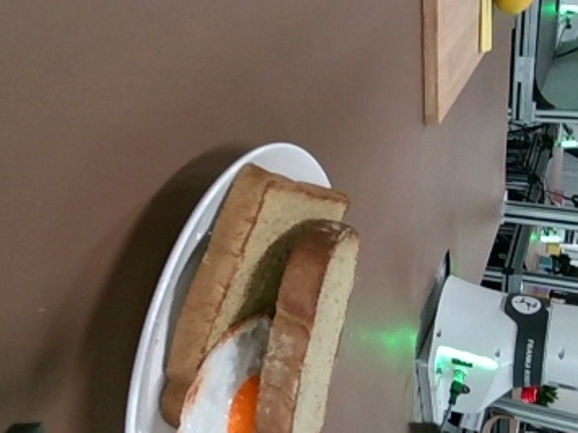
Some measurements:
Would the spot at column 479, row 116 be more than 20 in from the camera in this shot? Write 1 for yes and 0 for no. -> 1
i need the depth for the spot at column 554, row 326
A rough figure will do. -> 33 in
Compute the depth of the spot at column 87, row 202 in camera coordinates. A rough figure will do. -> 10 in
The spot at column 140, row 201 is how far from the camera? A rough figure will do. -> 11 in
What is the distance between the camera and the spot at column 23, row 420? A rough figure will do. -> 9 in
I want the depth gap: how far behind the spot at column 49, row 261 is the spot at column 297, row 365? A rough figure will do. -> 2 in
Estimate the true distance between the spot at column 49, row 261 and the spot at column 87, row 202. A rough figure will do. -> 1 in
